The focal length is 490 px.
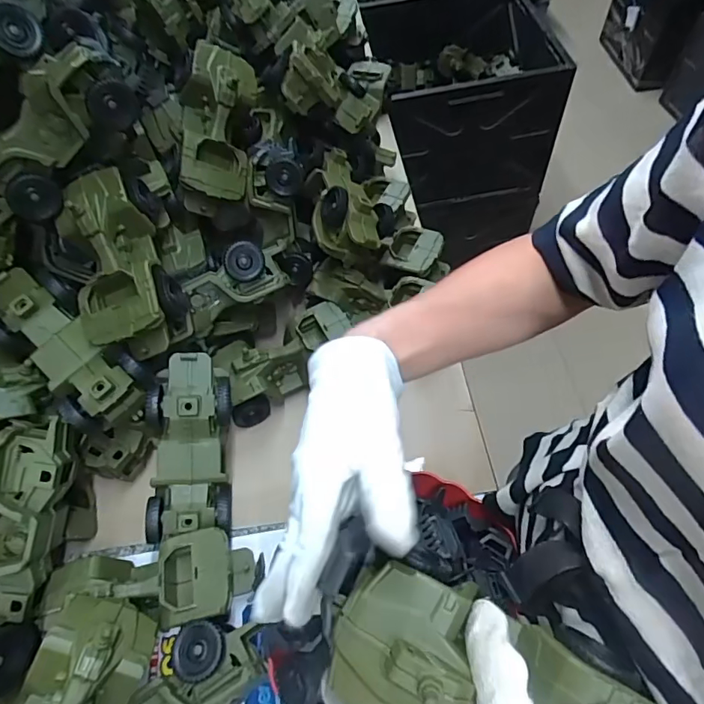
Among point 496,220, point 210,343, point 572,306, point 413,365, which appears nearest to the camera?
point 413,365

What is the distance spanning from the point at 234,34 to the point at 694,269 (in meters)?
0.662

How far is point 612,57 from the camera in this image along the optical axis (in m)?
2.077

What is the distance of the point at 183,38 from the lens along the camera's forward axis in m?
0.651

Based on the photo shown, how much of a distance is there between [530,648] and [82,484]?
0.486 meters

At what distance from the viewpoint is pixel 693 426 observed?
19.3 cm

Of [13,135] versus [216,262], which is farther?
[216,262]

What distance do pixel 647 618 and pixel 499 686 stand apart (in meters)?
0.098

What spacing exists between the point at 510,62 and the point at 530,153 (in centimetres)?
23.3

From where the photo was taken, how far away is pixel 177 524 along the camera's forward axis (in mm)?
481

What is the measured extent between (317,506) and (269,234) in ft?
1.445

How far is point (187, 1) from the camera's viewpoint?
0.630m

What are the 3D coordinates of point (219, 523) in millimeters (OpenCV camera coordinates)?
(-131, 169, 483)

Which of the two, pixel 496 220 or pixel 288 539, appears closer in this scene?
pixel 288 539

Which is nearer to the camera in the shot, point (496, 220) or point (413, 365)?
point (413, 365)

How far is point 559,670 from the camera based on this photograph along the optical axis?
0.249m

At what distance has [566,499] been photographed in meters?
0.353

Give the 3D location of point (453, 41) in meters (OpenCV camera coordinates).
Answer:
(0.261, -0.797, 1.260)

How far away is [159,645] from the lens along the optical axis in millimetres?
478

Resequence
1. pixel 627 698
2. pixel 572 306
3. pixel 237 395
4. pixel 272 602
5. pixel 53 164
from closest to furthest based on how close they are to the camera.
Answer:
pixel 627 698, pixel 272 602, pixel 572 306, pixel 53 164, pixel 237 395

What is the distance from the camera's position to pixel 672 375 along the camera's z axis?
0.681ft

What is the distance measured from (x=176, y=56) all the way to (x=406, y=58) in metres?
0.783

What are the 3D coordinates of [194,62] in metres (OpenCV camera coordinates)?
(-0.175, -0.322, 0.546)
